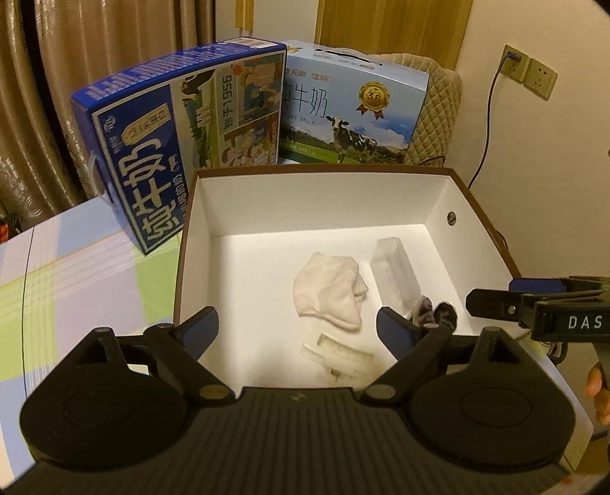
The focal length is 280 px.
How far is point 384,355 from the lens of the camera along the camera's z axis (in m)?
0.300

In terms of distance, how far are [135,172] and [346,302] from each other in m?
0.269

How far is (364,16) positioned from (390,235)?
0.451 meters

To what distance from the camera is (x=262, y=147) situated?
43.2cm

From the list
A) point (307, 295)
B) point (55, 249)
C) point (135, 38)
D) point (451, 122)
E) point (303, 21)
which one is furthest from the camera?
point (135, 38)

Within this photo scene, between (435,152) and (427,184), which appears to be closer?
(427,184)

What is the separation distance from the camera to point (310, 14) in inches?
16.76

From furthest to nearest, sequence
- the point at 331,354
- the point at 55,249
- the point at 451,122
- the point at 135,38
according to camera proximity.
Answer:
the point at 135,38 → the point at 451,122 → the point at 55,249 → the point at 331,354

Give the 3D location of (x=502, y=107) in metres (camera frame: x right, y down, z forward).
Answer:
(0.574, -0.376, 0.577)

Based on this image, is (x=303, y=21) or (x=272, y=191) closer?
(x=272, y=191)

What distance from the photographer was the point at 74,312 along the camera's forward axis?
0.286 metres

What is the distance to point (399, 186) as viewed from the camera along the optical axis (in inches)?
14.26

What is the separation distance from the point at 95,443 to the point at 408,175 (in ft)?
1.265

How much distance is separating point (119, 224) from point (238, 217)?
20.7 centimetres

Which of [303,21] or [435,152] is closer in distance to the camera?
[303,21]

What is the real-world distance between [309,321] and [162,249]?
226 mm

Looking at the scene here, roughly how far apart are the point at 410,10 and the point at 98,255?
78.9 cm

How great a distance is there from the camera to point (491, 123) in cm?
63.3

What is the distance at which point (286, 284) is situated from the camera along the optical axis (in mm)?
353

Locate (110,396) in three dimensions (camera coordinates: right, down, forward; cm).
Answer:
(-4.4, 3.7, 4.9)

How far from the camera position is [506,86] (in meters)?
0.534

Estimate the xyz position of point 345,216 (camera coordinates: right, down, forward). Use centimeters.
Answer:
(6.7, -3.6, 39.6)

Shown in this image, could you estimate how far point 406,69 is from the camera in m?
0.387
